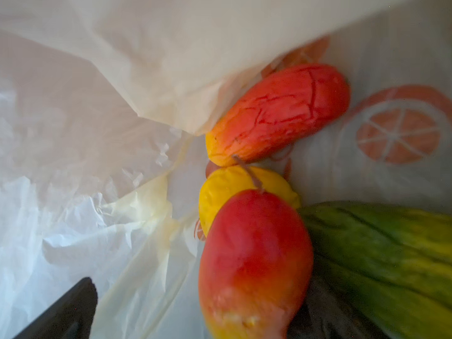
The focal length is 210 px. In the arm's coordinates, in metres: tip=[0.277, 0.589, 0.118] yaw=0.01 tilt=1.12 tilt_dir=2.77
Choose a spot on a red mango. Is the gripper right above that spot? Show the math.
Red mango: at (255, 268)
Spot straight below the gripper: (207, 286)
Offset right in the image ≈ 0.017 m
Offset up in the image ≈ 0.014 m
Image right, in the arm's axes = (cos(yaw), sin(yaw)) = (cos(0.01), sin(0.01)) = (1.000, 0.010)
Image up, in the arm's axes = (-sin(yaw), cos(yaw)) = (-0.010, 1.000)
Move = offset right × image right + offset up × image up = 0.017 × (1.000, 0.010) + 0.014 × (-0.010, 1.000) = (0.017, 0.014) m
Target = tip + move = (0.277, 0.589) + (0.017, 0.014) = (0.294, 0.603) m
Length of the move = √(0.017² + 0.014²) = 0.022 m
Lined up (within 0.02 m)? 0.022 ≥ 0.02, so no
